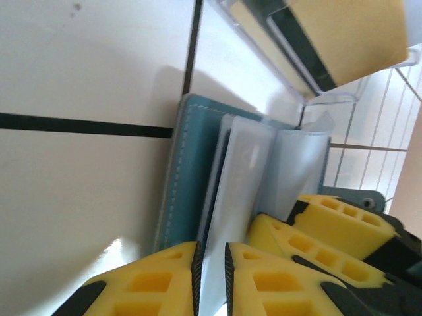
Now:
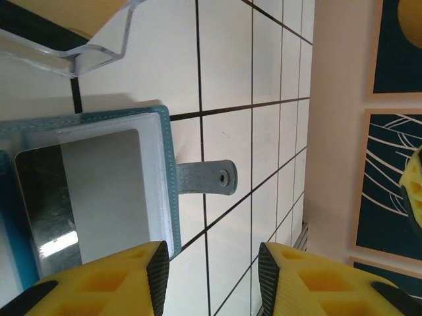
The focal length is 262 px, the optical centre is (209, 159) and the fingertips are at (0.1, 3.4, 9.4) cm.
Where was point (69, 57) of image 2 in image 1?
[316, 95]
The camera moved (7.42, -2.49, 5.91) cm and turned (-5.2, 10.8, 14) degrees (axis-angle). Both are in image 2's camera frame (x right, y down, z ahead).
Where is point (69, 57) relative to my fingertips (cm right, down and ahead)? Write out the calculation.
In image 1: (316, 95)
Lens distortion: small
With the camera's turn undone = (316, 95) rotated by (5.2, -10.8, -14) degrees = (244, 55)
Parallax in x = 244 - 69 = 175 px
Pixels from centre = 244 - 209 = 35 px
Depth = (focal length * move right - pixels from centre * move ahead) / parallax = (262 * 7.42 - 35 * 5.91) / 175 = (1944.04 - 206.85) / 175 = 1737.19 / 175 = 9.9 cm
Right of the camera = (x - centre x) * depth / focal length = (69 - 209) * 9.9 / 262 = -5.3 cm
Down from the camera = (y - centre y) * depth / focal length = (57 - 159) * 9.9 / 262 = -3.9 cm
From the fingertips = (right, down, depth) - fingertips = (-5.3, -3.9, 9.9) - (0.1, 3.4, 9.4) = (-5.4, -7.3, 0.5) cm
Would closing now pinch that exact spot? no
